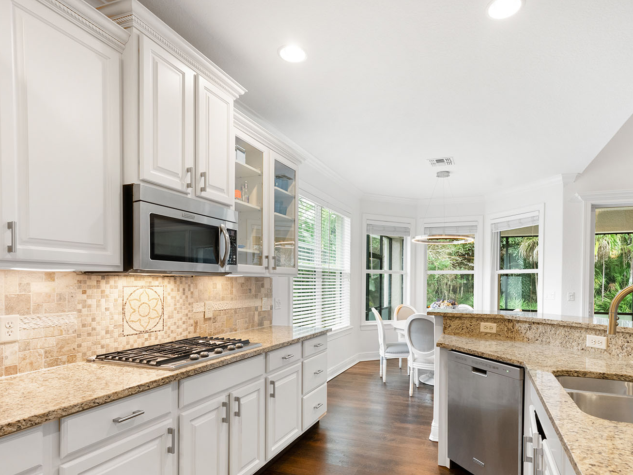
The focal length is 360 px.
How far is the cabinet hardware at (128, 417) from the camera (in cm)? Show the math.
Opposite edges: (113, 422), (143, 410)
Actual size ≈ 13.4 cm
Size in pixels = √((143 - 113)² + (422 - 410)²) = 32 px
Depth = focal length × actual size / size in pixels = 360 × 13.4 / 32 = 150.8 cm
